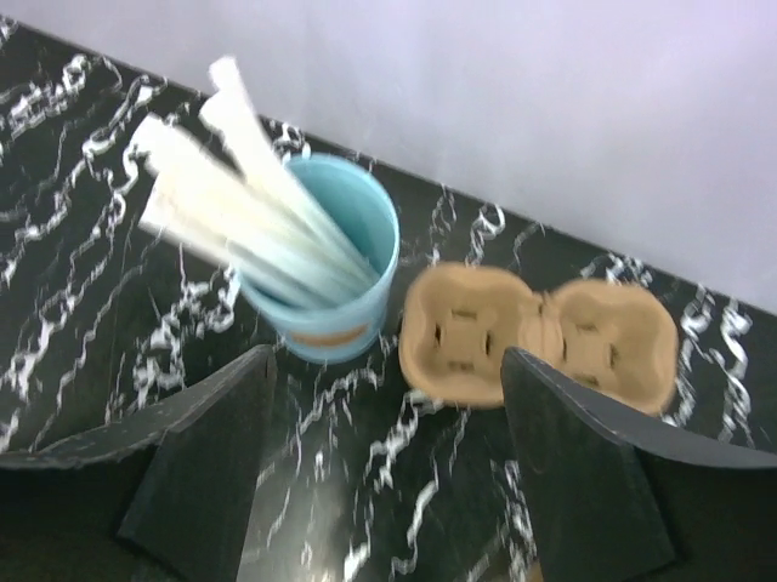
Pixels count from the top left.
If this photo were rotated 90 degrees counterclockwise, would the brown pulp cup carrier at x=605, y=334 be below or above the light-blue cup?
above
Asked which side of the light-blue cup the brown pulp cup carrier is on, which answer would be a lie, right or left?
left
